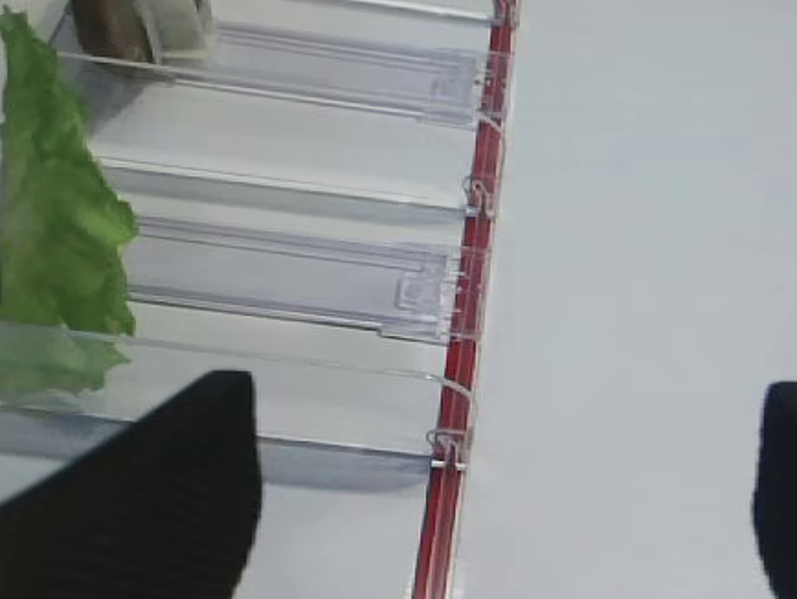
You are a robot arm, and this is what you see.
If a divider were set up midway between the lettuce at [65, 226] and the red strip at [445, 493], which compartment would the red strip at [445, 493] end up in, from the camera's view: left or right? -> right
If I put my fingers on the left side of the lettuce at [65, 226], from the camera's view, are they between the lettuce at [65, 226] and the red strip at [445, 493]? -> no
